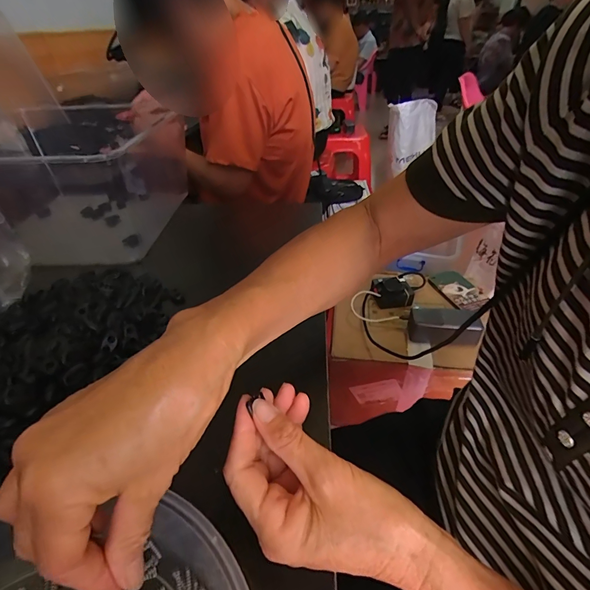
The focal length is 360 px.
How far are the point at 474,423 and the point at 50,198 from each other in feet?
2.63

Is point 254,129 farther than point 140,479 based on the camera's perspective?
Yes

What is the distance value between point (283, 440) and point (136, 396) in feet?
0.30

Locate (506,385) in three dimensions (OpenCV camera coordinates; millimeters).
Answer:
(172, 74, 288)

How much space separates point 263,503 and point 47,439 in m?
0.11

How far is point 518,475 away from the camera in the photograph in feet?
0.86

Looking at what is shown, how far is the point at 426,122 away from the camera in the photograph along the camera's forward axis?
5.579 ft

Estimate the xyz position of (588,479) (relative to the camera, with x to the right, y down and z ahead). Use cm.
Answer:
(16.4, 10.3, 19.8)

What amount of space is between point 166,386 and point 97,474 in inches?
1.67

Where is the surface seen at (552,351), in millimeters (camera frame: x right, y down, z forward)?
(155, 34, 214)

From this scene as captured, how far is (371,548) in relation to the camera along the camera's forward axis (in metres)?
0.18

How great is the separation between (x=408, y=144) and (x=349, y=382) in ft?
4.49

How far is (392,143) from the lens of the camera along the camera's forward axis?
5.529 ft

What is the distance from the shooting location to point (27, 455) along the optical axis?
0.473 ft

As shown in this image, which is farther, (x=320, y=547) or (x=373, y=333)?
(x=373, y=333)

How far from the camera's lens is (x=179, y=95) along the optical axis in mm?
1028

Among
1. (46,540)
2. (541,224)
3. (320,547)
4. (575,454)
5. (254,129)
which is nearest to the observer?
(46,540)

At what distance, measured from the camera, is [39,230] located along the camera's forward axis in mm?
613

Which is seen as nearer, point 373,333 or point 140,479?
point 140,479

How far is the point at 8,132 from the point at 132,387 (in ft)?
3.04

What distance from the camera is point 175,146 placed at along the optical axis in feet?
3.04

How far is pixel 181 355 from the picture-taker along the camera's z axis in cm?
17.2

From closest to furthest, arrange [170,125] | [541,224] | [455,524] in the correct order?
[541,224] < [455,524] < [170,125]
